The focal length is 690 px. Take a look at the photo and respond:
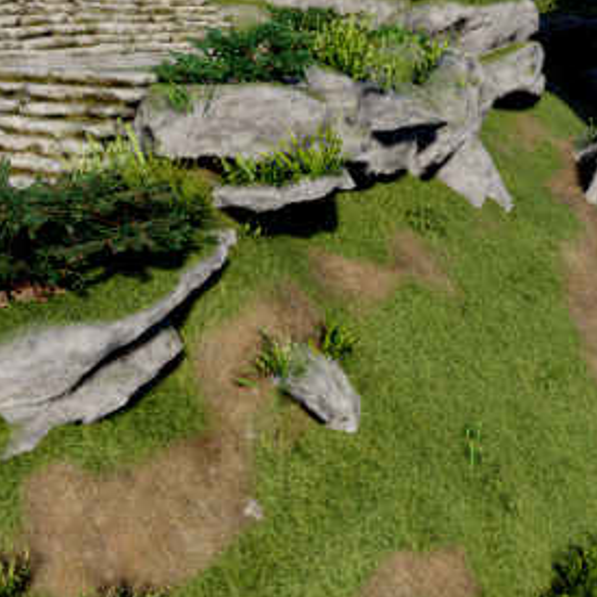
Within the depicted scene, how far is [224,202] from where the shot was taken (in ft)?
31.3

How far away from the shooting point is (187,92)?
382 inches

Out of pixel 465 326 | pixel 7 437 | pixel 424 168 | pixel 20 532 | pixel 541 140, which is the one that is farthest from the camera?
pixel 541 140

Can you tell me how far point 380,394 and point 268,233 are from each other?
277 centimetres

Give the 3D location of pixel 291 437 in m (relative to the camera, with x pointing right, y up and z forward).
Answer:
(0.00, -1.68, 8.74)

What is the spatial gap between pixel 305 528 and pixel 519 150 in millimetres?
12835

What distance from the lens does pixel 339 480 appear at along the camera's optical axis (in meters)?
8.57

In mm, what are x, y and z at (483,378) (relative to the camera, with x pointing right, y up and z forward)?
(2933, -1261, 10623)

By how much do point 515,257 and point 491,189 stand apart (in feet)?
5.96

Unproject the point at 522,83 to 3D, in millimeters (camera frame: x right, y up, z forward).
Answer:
(6190, 5965, 18166)

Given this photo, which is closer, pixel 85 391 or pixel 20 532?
pixel 20 532

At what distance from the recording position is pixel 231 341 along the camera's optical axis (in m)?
8.80

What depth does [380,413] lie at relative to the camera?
370 inches

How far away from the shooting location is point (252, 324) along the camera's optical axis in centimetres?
898

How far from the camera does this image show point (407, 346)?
405 inches

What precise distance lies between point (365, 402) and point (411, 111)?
16.7ft

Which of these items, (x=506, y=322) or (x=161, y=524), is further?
(x=506, y=322)

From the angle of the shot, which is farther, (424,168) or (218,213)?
(424,168)

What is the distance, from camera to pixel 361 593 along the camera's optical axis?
25.1 feet

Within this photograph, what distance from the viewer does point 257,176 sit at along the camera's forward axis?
964cm

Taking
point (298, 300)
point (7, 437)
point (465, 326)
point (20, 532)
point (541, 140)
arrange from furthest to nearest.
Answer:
point (541, 140), point (465, 326), point (298, 300), point (7, 437), point (20, 532)

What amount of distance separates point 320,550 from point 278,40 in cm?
670

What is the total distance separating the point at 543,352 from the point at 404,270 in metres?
2.88
